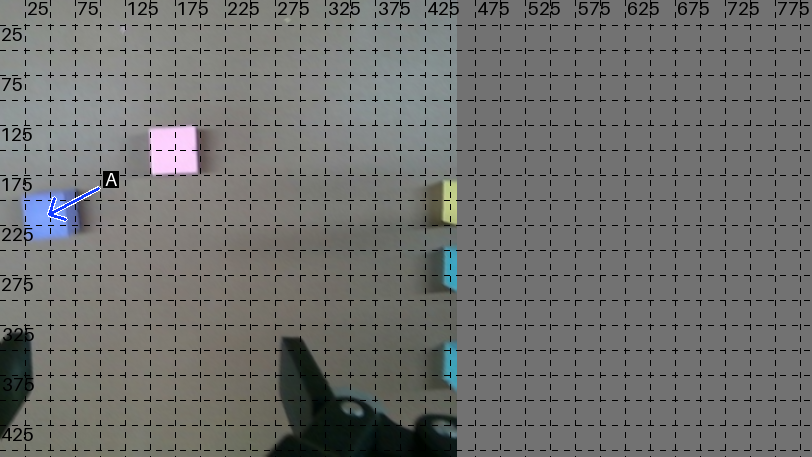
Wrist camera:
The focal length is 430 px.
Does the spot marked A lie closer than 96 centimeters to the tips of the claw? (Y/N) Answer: Y
